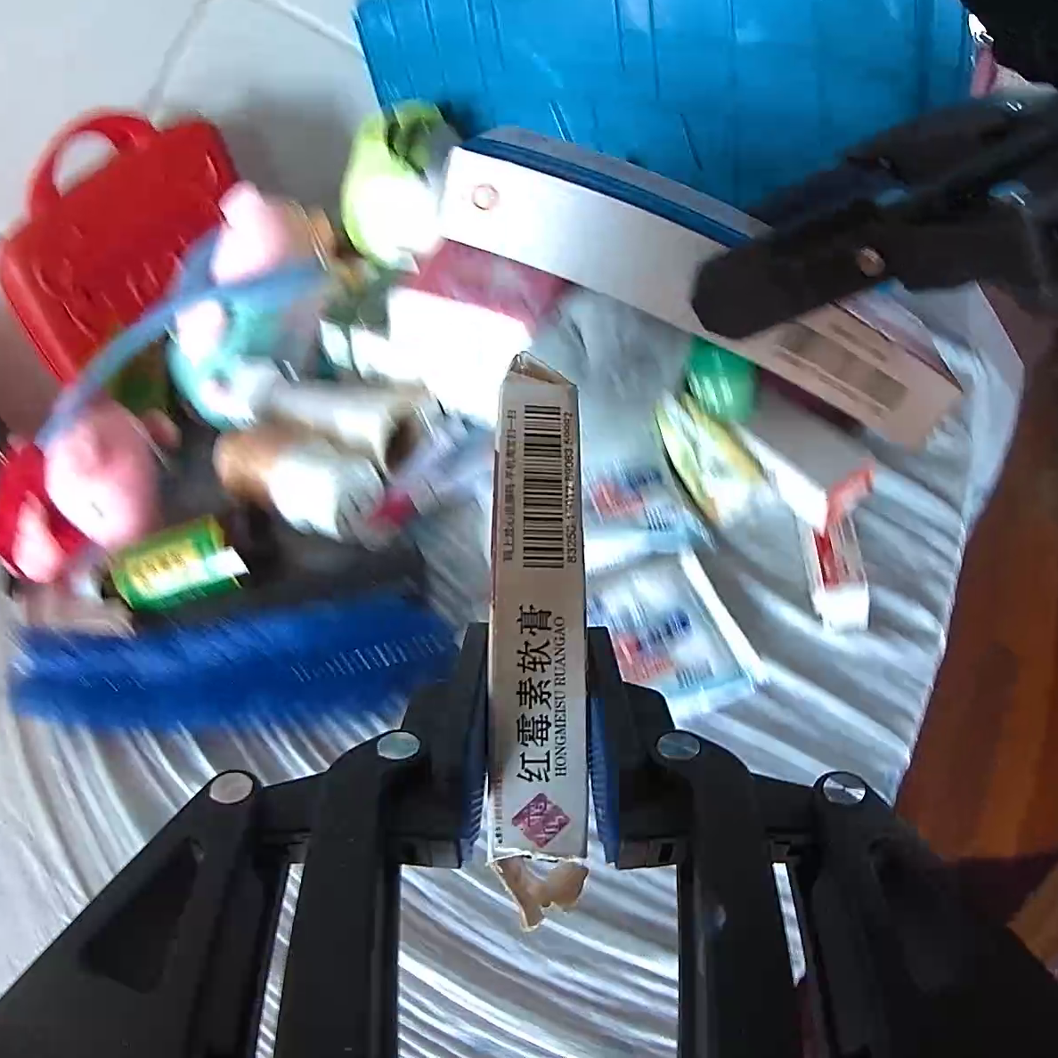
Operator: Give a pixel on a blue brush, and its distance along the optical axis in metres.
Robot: (223,667), 0.25 m
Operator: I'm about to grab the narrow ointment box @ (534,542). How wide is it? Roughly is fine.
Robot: My estimate is 0.02 m.
